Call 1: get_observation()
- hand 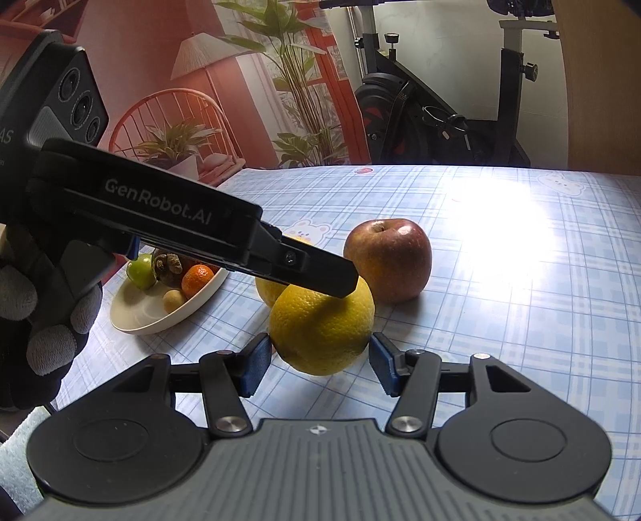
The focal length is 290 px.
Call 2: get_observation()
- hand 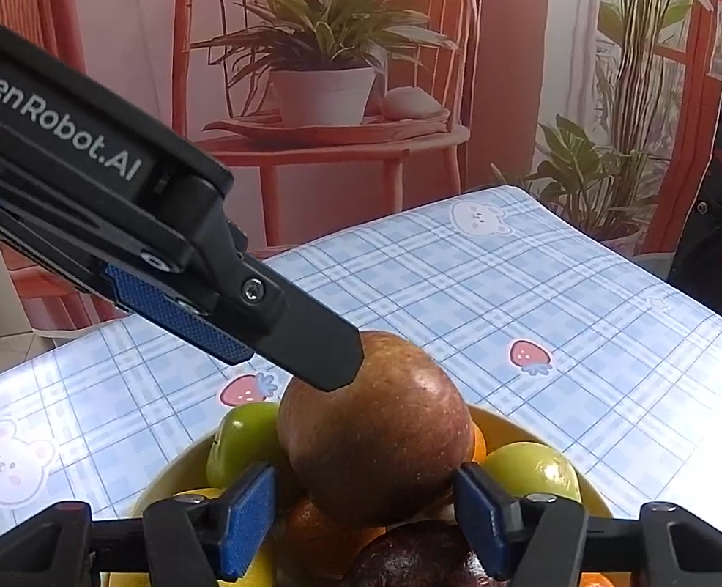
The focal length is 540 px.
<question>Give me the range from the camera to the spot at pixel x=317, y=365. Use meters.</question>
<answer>0.145</answer>
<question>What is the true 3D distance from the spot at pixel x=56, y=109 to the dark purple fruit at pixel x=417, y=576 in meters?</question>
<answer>0.125</answer>
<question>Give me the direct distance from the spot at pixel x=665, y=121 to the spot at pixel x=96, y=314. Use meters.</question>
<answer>1.052</answer>
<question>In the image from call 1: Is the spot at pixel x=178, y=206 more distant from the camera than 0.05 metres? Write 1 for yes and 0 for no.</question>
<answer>1</answer>
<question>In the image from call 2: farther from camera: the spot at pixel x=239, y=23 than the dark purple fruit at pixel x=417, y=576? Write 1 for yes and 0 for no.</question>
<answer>1</answer>
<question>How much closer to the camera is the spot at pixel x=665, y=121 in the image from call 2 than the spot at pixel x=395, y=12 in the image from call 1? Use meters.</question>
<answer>0.162</answer>
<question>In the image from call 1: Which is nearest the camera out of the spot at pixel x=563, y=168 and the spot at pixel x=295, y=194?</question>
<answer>spot at pixel x=295, y=194</answer>
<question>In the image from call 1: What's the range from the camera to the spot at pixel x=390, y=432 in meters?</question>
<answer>0.058</answer>
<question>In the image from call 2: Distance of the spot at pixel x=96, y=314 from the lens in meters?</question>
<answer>0.872</answer>
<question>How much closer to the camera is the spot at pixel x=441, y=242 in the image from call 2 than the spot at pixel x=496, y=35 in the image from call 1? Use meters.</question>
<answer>0.327</answer>
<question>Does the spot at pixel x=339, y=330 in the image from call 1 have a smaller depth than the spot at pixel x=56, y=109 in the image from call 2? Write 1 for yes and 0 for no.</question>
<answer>0</answer>
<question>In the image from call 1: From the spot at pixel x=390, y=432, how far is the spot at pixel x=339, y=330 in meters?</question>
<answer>0.074</answer>
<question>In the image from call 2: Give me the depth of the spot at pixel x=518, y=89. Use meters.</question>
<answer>0.821</answer>
